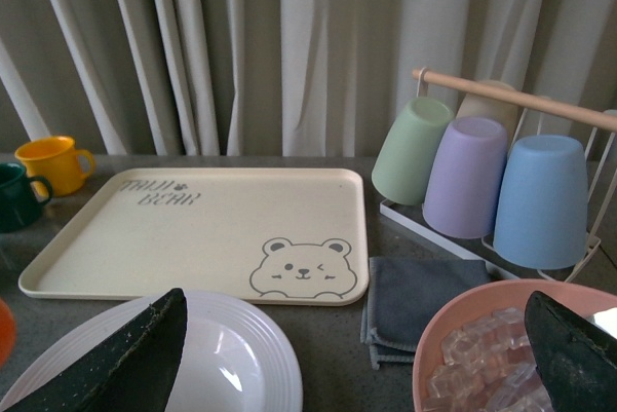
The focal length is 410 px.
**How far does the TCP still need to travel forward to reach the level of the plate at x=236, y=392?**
Approx. 13.3 cm.

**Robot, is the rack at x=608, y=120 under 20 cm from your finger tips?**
No.

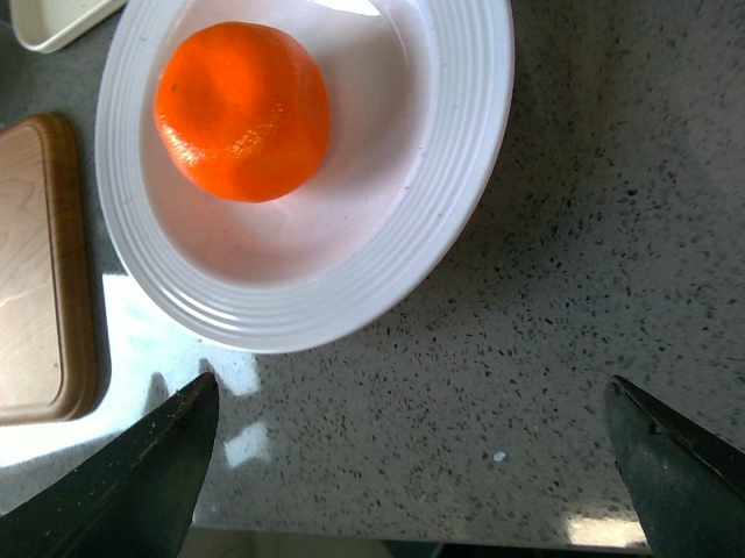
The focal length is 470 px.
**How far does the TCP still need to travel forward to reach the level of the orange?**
Approx. 11.1 cm.

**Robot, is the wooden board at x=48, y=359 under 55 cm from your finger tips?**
Yes.

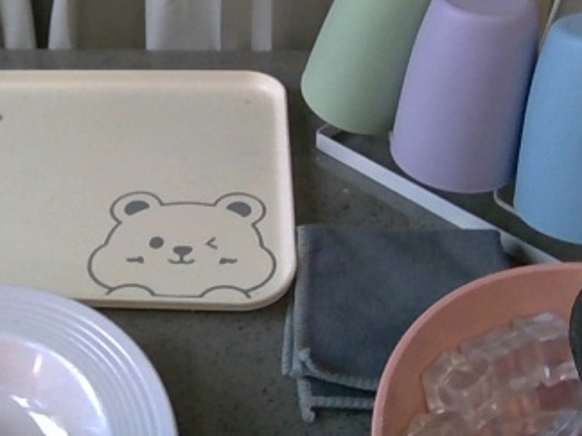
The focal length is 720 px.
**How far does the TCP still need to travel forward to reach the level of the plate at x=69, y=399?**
Approx. 15.8 cm.

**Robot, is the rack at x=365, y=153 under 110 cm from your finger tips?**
Yes.

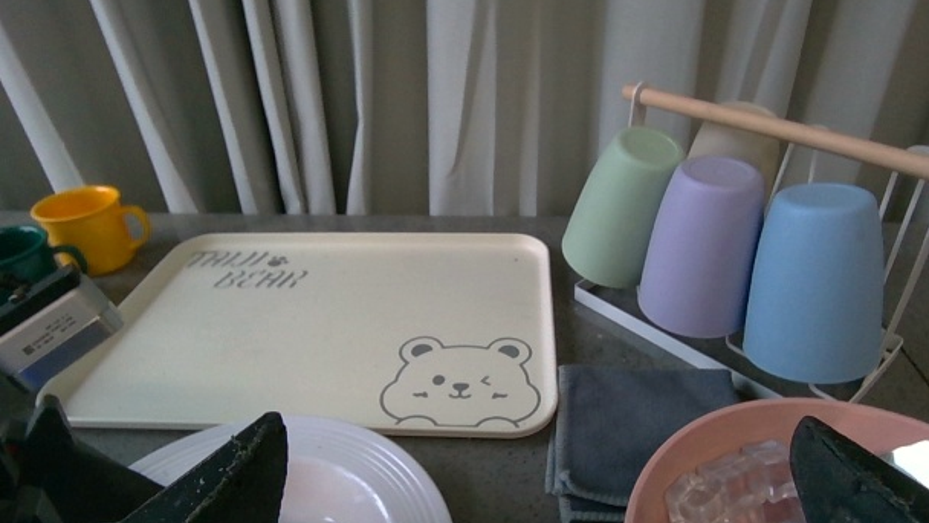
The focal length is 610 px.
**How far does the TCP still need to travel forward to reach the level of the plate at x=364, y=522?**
Approx. 15.4 cm.

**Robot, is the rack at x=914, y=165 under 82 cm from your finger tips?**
Yes.

